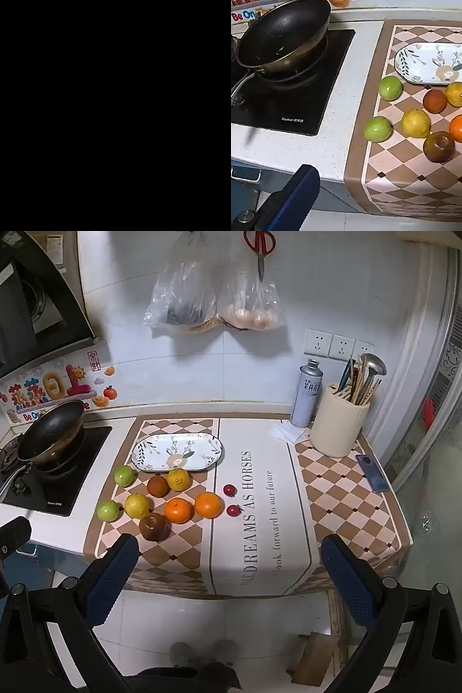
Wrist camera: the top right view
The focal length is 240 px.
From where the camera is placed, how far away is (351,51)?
71.8cm

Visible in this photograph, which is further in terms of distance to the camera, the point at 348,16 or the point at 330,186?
the point at 348,16

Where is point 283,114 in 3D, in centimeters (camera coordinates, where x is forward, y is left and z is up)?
(63.9, 17.6, -0.1)

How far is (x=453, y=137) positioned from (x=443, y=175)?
8.1 cm

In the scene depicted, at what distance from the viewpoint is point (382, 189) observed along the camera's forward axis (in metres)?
0.485

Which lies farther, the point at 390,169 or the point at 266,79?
the point at 266,79

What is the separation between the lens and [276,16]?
0.730m

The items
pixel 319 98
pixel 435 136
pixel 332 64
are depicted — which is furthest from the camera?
pixel 332 64

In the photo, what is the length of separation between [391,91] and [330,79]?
19.6 centimetres

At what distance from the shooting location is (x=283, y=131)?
61.3 cm

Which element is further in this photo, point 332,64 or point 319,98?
point 332,64

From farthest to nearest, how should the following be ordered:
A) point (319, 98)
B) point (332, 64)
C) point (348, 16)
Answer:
point (348, 16)
point (332, 64)
point (319, 98)

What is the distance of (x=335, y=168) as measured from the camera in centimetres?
52.0

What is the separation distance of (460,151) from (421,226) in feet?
2.584

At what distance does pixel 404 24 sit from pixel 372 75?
9.59 inches

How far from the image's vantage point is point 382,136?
50.1 cm

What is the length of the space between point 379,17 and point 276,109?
461 millimetres

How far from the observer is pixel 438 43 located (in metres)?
0.611

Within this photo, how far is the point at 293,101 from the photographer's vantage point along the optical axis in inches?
25.70

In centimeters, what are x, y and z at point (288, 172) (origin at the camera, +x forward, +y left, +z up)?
(55.2, 14.6, -13.5)

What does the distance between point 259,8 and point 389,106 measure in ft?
2.338

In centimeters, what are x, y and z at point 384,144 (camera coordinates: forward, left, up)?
(51.7, -8.3, -6.5)

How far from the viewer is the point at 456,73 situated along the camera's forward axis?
0.560 metres
